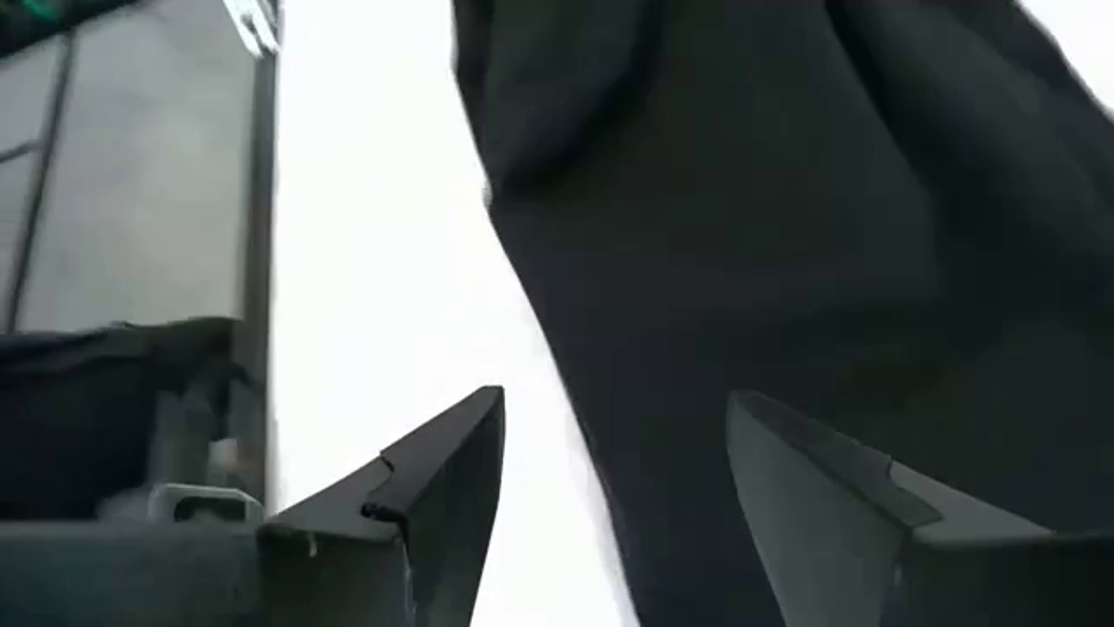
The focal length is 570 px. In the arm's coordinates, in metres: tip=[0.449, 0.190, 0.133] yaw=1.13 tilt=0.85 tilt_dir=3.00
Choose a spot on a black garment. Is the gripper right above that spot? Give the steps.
Black garment: at (803, 176)
Spot straight below the gripper: (682, 489)
Gap right in the picture ≈ 0.059 m
Gap up in the picture ≈ 0.115 m
Picture right, in the arm's axes = (cos(yaw), sin(yaw)) = (cos(1.13), sin(1.13)) = (0.427, 0.904)
Picture up, in the arm's axes = (-sin(yaw), cos(yaw)) = (-0.904, 0.427)
Move = gap right * picture right + gap up * picture up = 0.059 * (0.427, 0.904) + 0.115 * (-0.904, 0.427) = (-0.079, 0.102) m
New position = tip + move = (0.449, 0.190) + (-0.079, 0.102) = (0.370, 0.292) m
Length of the move = sqrt((-0.079)^2 + 0.102^2) = 0.129 m
Lined up (within 0.02 m)? 0.129 >= 0.02, so no
